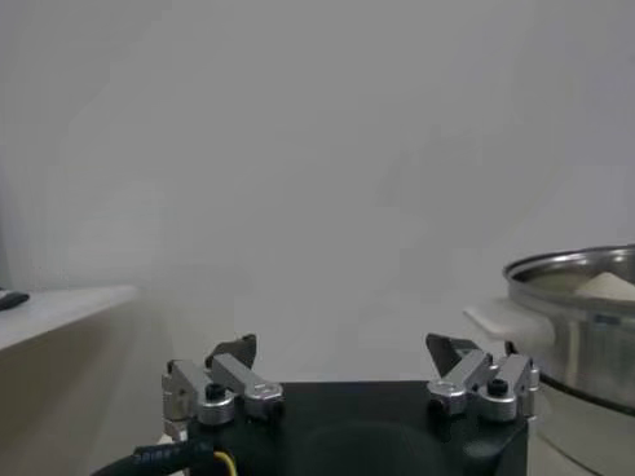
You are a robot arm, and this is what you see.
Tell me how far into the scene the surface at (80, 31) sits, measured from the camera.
65.7 cm

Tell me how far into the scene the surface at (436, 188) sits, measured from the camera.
61.9 cm

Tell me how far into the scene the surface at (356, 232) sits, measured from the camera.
63.6 cm

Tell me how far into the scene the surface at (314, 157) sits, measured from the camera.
63.4 cm

